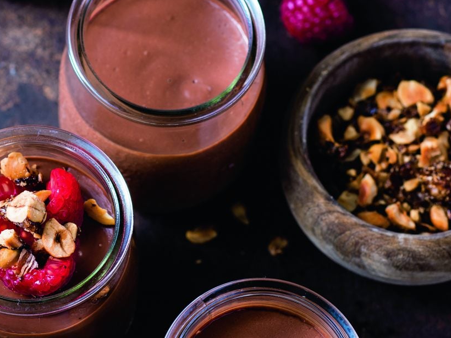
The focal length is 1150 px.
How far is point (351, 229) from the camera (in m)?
0.385
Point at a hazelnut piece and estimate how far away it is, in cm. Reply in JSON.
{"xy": [58, 239], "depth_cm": 33.8}
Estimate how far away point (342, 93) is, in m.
0.427
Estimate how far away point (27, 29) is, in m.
0.453
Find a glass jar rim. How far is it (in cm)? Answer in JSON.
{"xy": [32, 303], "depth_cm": 33.2}
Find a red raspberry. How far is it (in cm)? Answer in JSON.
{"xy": [38, 277], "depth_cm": 33.5}
